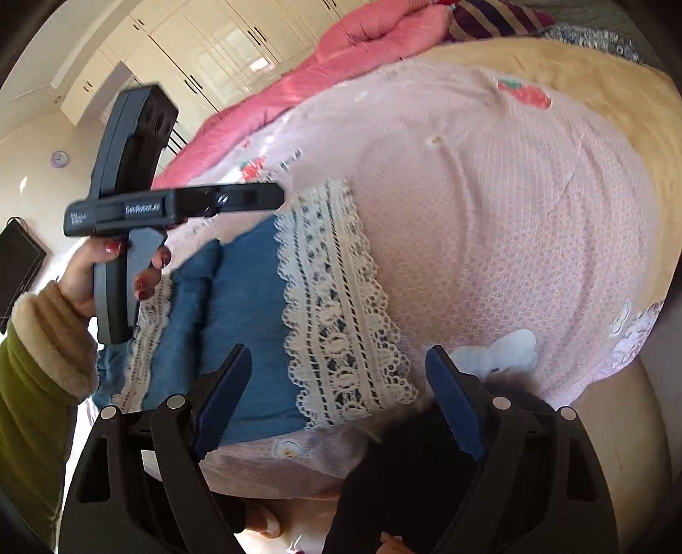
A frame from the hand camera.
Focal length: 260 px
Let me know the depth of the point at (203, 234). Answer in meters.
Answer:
0.417 m
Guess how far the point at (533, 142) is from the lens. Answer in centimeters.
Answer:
13.8 cm
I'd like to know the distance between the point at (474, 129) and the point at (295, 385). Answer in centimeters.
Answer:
24.8 cm
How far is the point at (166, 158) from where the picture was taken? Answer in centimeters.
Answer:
278.2 cm
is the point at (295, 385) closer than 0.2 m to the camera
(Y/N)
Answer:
Y
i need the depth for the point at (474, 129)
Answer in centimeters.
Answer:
18.1 cm
